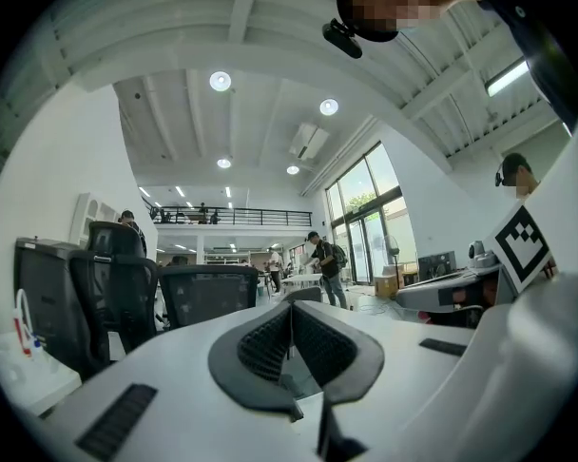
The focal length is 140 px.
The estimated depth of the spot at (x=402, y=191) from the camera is 3.0 metres.
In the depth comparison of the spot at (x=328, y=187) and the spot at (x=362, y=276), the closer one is the spot at (x=362, y=276).
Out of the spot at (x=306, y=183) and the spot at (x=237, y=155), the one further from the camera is the spot at (x=306, y=183).
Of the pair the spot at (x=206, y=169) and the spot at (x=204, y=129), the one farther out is the spot at (x=206, y=169).
